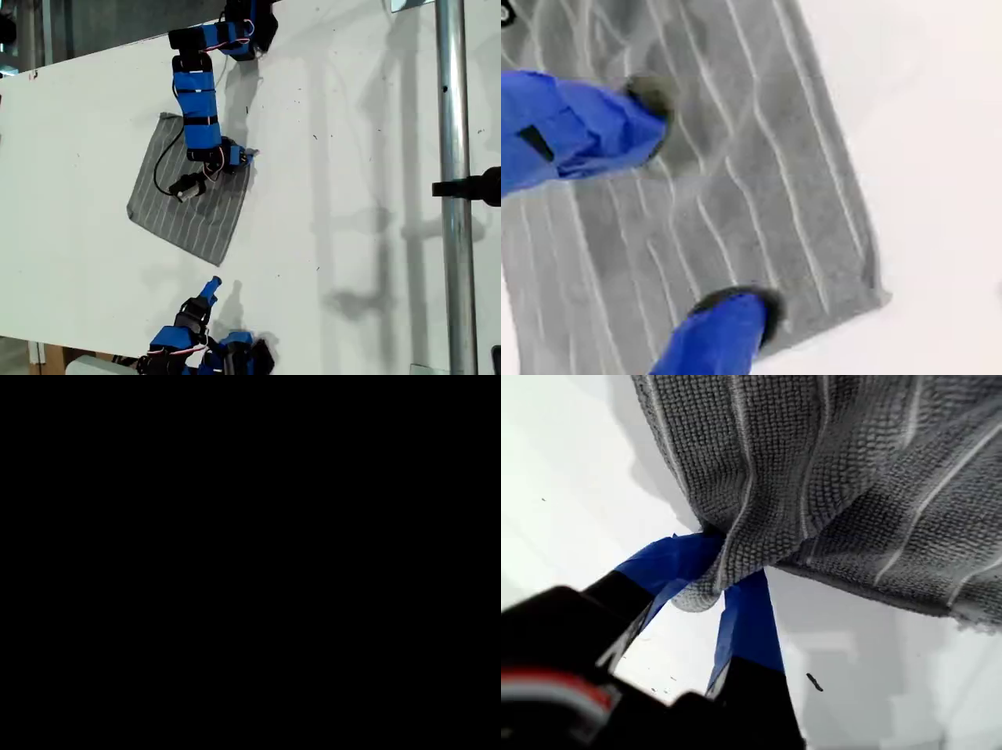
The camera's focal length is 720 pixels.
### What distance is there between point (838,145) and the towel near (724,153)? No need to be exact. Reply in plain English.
They're about 7 centimeters apart.

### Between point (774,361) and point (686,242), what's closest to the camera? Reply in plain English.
Point (774,361), by the look of it.

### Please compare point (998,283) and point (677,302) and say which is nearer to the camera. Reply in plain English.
Point (998,283) is closer.

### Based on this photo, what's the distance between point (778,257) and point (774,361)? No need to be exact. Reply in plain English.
Close to 5 centimeters.

